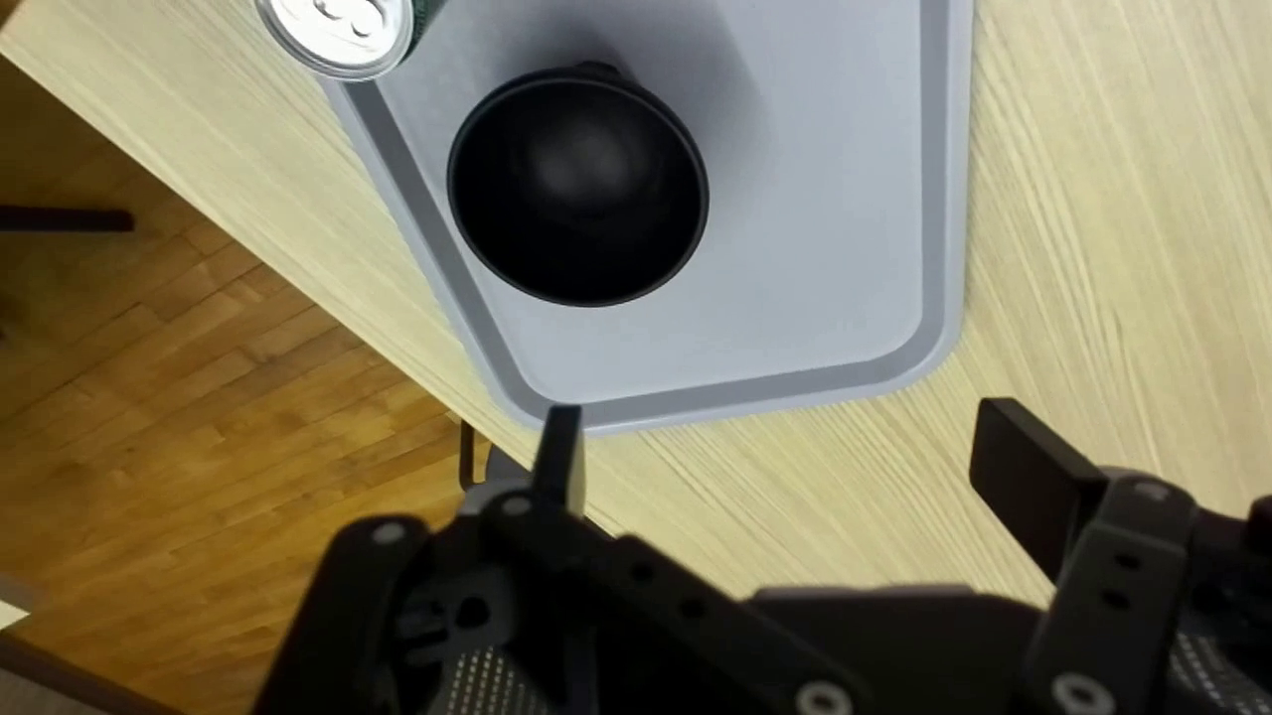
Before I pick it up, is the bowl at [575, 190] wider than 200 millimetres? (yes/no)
no
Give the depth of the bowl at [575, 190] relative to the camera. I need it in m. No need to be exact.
Roughly 0.38 metres.
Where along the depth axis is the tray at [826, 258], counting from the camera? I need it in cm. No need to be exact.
Looks like 43 centimetres.
